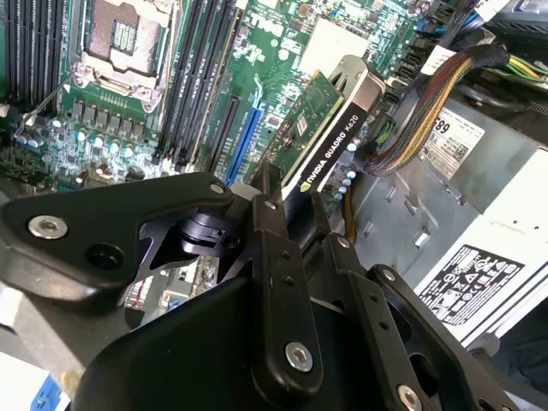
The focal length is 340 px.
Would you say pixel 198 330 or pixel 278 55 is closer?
pixel 198 330

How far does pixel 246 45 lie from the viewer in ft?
0.890

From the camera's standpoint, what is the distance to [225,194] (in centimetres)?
11.2

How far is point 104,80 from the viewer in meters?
0.279

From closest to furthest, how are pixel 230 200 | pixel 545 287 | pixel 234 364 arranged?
pixel 234 364, pixel 230 200, pixel 545 287

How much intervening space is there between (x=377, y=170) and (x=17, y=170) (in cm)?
32.5

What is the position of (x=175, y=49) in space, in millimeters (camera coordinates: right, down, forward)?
(-78, -124, 268)

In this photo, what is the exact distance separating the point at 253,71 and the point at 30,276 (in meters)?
0.256

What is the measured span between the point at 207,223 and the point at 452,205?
0.174 metres

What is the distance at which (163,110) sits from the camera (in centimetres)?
29.4

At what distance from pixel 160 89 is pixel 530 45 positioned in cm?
29.1

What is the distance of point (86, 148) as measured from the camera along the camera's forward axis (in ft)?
1.014

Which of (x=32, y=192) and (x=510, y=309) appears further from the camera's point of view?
(x=32, y=192)

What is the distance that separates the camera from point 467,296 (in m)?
0.228

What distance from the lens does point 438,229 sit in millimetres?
221

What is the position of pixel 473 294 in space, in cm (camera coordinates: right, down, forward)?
(13.6, 6.1, 22.7)

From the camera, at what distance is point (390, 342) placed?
78 mm

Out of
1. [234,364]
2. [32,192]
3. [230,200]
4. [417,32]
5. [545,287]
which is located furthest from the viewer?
[32,192]

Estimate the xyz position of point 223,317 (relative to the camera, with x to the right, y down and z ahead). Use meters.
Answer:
(-0.011, 0.024, 0.072)

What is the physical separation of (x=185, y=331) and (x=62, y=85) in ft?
0.953

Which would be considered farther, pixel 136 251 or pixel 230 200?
pixel 230 200

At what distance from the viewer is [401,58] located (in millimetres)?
282
